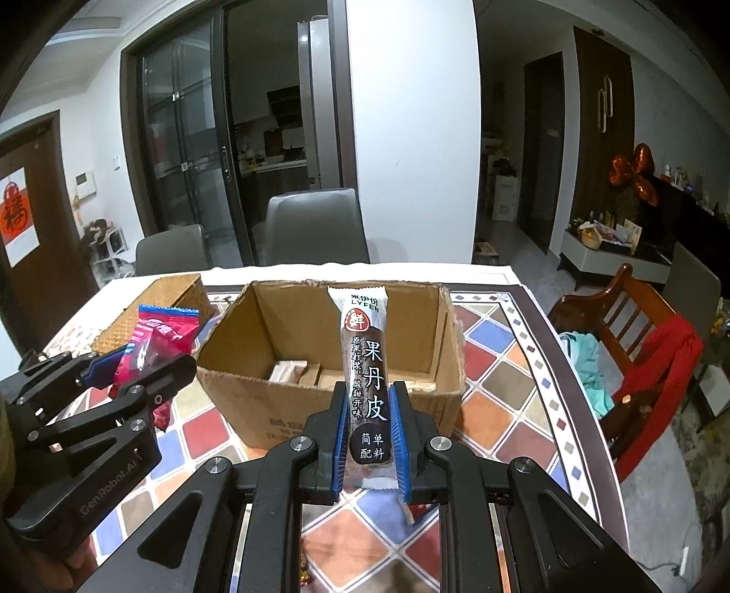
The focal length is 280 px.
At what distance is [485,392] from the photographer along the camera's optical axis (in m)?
0.355

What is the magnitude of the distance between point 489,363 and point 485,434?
12.6 centimetres

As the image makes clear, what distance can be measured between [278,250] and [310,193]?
25.8cm

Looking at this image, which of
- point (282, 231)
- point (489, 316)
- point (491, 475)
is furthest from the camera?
point (282, 231)

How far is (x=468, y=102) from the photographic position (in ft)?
3.145

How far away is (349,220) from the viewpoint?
1.017 m

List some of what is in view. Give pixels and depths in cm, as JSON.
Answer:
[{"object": "slim fruit-leather stick", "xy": [367, 379], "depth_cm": 11.6}]

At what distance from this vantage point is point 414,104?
1002mm

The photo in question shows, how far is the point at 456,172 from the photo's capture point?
1182mm

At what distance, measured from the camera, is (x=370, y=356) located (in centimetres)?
12.3

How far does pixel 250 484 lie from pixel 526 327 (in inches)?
20.04

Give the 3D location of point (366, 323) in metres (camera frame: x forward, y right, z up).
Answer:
(0.133, -0.001, -0.004)

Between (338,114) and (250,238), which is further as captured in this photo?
(250,238)

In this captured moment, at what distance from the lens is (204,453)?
288mm

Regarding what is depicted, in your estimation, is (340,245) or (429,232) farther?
(429,232)

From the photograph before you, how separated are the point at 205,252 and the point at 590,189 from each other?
2676 mm

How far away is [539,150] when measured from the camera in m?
2.283

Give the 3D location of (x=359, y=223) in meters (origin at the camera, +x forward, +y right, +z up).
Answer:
(1.023, -0.037, 0.342)
